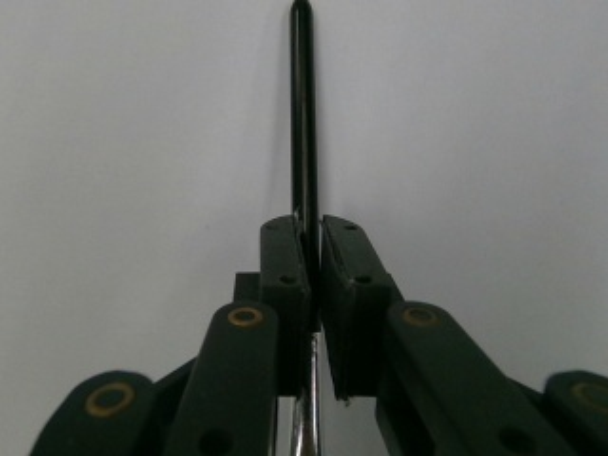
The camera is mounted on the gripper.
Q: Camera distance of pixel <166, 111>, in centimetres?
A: around 13.4 centimetres
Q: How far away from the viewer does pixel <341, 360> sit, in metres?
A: around 0.080 metres
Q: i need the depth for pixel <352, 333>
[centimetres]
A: around 7.8 centimetres
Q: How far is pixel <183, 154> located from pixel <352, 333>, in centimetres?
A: around 8.5 centimetres
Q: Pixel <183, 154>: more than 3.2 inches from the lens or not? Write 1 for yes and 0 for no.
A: 1
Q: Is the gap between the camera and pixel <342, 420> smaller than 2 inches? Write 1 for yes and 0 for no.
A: 0
